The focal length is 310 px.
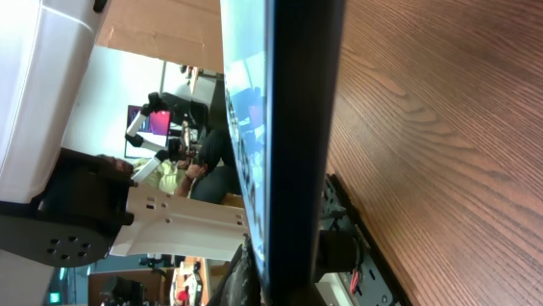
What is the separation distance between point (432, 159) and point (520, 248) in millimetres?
135

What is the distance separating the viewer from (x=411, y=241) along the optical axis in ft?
1.351

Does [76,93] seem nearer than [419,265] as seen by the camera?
Yes

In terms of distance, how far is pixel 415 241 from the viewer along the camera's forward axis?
407 mm

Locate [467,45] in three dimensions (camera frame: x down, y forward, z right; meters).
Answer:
(-0.128, 0.364, 0.235)

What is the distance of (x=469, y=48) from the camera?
36.2 cm

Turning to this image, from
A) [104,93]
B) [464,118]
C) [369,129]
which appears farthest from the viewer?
[104,93]

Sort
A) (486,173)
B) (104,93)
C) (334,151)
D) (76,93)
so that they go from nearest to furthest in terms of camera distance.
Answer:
(76,93)
(486,173)
(334,151)
(104,93)

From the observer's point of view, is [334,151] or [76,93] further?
[334,151]

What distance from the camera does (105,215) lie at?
0.920 feet

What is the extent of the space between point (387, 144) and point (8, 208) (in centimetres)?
44.7

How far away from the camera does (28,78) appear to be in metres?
0.200

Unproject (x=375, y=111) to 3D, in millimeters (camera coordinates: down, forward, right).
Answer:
(-68, 506, 170)

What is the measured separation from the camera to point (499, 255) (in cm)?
31.0

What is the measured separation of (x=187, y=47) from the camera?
0.779 meters

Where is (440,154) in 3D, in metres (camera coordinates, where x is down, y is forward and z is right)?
(0.002, 0.384, 0.211)

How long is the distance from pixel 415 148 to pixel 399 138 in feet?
0.116

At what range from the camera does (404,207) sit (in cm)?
42.9

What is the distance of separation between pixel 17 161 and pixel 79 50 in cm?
9.9

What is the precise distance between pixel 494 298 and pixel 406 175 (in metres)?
0.172

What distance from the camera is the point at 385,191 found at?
466mm

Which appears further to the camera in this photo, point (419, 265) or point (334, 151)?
point (334, 151)

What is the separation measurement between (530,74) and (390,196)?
225 mm
